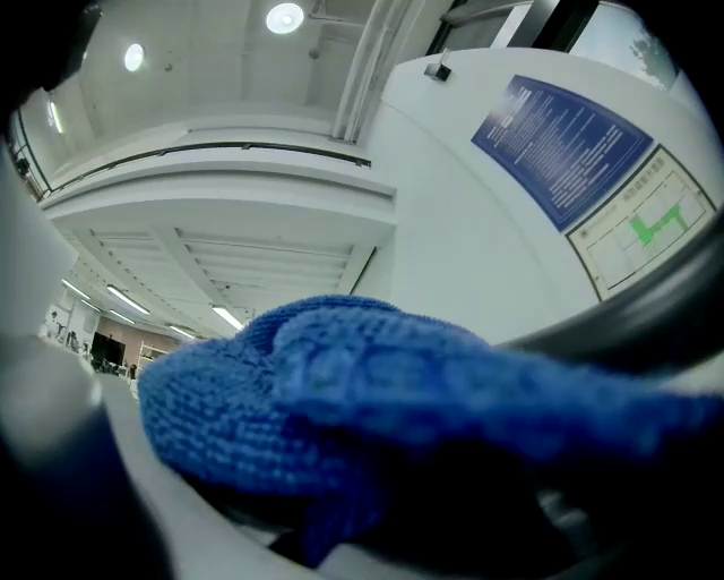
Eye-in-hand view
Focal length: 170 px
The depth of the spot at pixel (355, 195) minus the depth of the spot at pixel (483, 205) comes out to six hundred twenty-four millimetres.
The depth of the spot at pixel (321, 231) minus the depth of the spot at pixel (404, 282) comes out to one hundred seventy millimetres.
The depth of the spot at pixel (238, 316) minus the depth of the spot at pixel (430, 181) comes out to one thousand five hundred seven millimetres.
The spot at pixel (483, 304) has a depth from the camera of four hundred twenty-two millimetres.
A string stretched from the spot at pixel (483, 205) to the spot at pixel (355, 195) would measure eight hundred twenty-eight millimetres.
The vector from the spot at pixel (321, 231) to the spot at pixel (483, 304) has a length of nine hundred fifty-seven millimetres.
